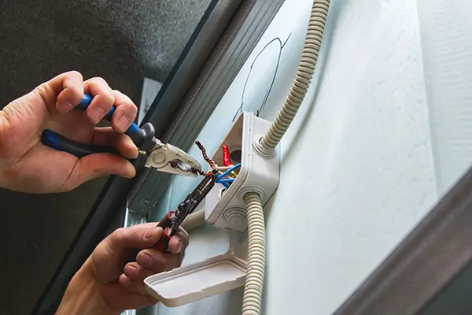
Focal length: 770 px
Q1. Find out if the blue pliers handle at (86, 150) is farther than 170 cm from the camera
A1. no

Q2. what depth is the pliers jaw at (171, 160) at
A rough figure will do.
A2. 83 cm, roughly.

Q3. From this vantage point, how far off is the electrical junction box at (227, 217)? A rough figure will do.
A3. Looks like 77 cm.

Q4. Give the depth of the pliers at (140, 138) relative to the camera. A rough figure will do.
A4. About 80 cm.

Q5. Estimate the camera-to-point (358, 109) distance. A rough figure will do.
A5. Approximately 66 cm.

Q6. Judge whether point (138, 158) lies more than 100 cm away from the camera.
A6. no

